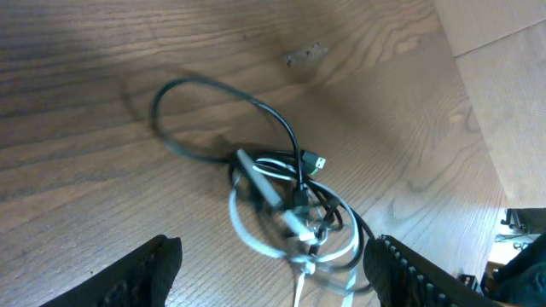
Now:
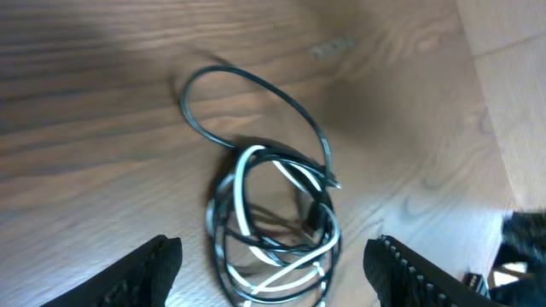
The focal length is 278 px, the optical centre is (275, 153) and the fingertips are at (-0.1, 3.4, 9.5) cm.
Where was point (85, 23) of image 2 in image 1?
[36, 42]
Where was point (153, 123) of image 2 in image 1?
[112, 141]
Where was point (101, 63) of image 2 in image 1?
[54, 82]
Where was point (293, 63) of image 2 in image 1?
[266, 72]
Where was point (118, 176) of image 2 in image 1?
[74, 199]
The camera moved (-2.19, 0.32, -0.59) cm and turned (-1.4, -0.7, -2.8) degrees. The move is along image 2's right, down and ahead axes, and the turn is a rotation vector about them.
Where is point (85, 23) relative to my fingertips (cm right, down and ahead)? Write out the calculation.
Match in image 1: (36, 42)
Lens distortion: small
Corrected for the turn = (36, 42) rotated by (1.4, 0.7, 2.8) degrees = (45, 24)
Parallax in x = 45 - 85 = -40 px
Pixels from centre = 45 - 275 = -230 px
Depth = (focal length * move right - pixels from centre * move ahead) / parallax = (278 * (-2.19) - (-230) * (-0.59)) / (-40) = (-608.82 - 135.7) / (-40) = -744.52 / (-40) = 18.6 cm
Right of the camera ≈ -12.9 cm
Down from the camera ≈ -8.9 cm
Offset = (right, down, depth) - fingertips = (-12.9, -8.9, 18.6) - (-0.1, 3.4, 9.5) = (-12.8, -12.3, 9.1) cm
If I closed now, would that point be between the fingertips? no
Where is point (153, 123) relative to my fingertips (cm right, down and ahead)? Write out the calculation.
Match in image 1: (112, 141)
Lens distortion: small
Corrected for the turn = (112, 141) rotated by (1.4, 0.7, 2.8) degrees = (117, 126)
Parallax in x = 117 - 153 = -36 px
Pixels from centre = 117 - 275 = -158 px
Depth = (focal length * move right - pixels from centre * move ahead) / parallax = (278 * (-2.19) - (-158) * (-0.59)) / (-36) = (-608.82 - 93.22) / (-36) = -702.04 / (-36) = 19.5 cm
Right of the camera = (x - centre x) * depth / focal length = (153 - 275) * 19.5 / 278 = -8.6 cm
Down from the camera = (y - centre y) * depth / focal length = (123 - 153) * 19.5 / 278 = -2.1 cm
Offset = (right, down, depth) - fingertips = (-8.6, -2.1, 19.5) - (-0.1, 3.4, 9.5) = (-8.5, -5.5, 10.0) cm
If I closed now, would that point be between the fingertips? no
